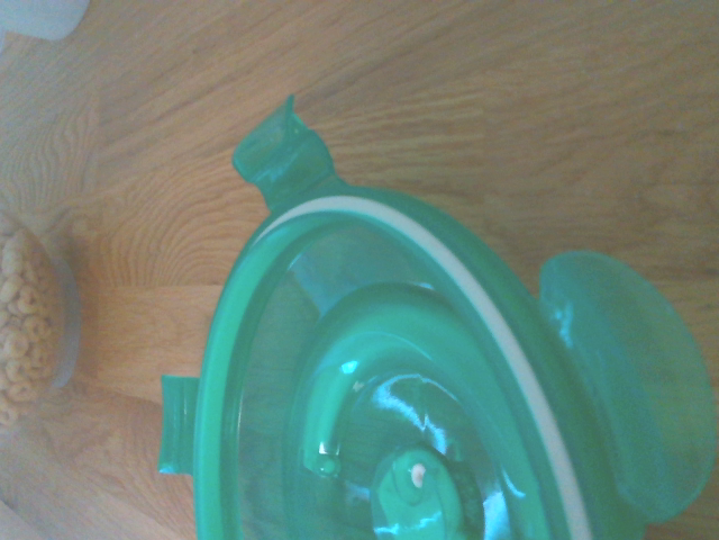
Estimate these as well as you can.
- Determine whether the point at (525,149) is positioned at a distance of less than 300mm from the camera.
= Yes
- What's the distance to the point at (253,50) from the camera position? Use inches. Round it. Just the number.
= 10
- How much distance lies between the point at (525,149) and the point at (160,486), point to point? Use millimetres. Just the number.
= 221
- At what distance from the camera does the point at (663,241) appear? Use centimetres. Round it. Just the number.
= 14
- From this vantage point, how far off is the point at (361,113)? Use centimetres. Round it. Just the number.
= 20
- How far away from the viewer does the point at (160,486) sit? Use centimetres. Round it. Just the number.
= 30
